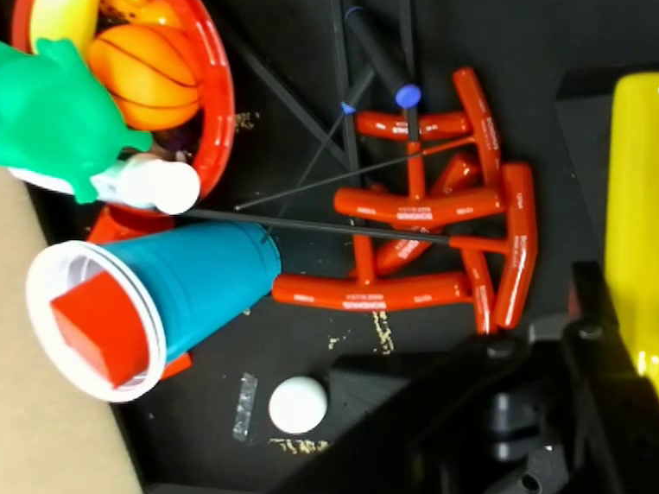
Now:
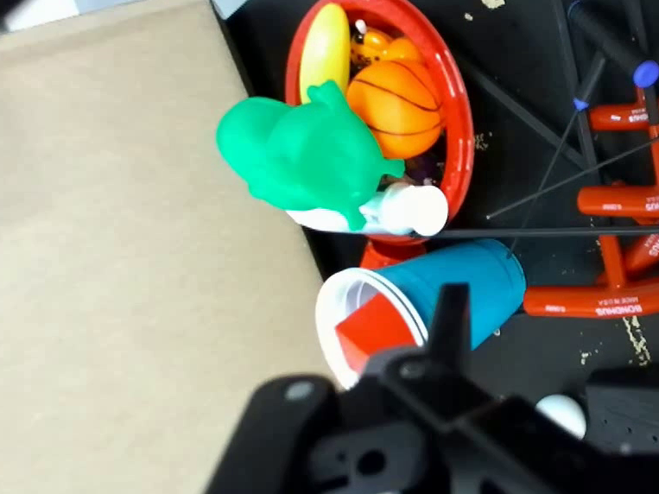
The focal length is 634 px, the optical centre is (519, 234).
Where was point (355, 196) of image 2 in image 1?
[86, 166]
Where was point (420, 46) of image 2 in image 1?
[182, 14]
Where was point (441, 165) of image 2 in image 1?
[198, 138]
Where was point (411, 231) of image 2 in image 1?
[153, 207]
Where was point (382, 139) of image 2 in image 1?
[126, 108]
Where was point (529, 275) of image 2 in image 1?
[285, 259]
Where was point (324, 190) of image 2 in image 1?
[47, 157]
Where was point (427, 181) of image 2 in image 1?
[180, 154]
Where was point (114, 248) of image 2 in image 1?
out of view
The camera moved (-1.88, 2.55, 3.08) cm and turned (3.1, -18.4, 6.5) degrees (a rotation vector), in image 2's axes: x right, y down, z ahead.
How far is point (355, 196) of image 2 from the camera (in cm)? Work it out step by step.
Same point in image 1: (86, 166)
Lens distortion: small
Without the rotation = (86, 166) rotated by (-3.1, 18.4, -6.5) degrees = (336, 240)
Shift in y = 240 − 196 = 44 px
Pixels from centre = 240 − 234 = 6 px
Depth = (focal length × move down − pixels from centre × move ahead) ÷ shift = (634 × 2.55 − 6 × 3.08) ÷ 44 = (1616.7 − 18.48) ÷ 44 = 1598.22 ÷ 44 = 36.3 cm
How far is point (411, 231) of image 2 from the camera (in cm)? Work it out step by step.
Same point in image 1: (153, 207)
Lens distortion: small
Without the rotation = (153, 207) rotated by (-3.1, 18.4, -6.5) degrees = (390, 269)
Shift in y = 269 − 231 = 38 px
Pixels from centre = 269 − 234 = 35 px
Depth = (focal length × move down − pixels from centre × move ahead) ÷ shift = (634 × 2.55 − 35 × 3.08) ÷ 38 = (1616.7 − 107.8) ÷ 38 = 1508.9 ÷ 38 = 39.7 cm
